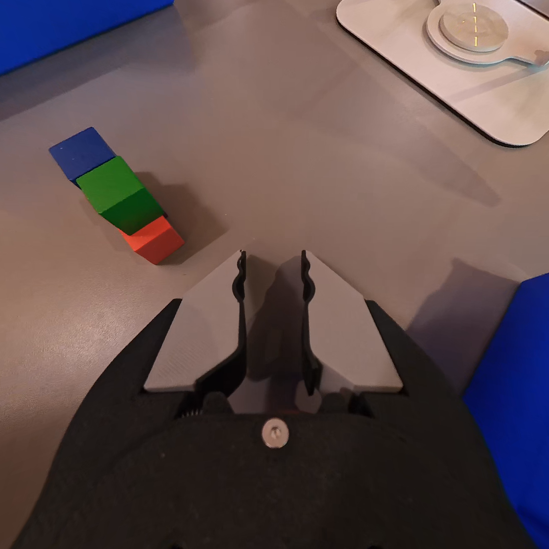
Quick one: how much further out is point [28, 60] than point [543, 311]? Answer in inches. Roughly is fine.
3
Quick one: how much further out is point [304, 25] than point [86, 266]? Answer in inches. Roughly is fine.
3
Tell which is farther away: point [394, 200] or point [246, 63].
point [246, 63]
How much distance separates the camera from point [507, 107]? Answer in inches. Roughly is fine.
8
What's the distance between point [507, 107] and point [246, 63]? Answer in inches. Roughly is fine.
9
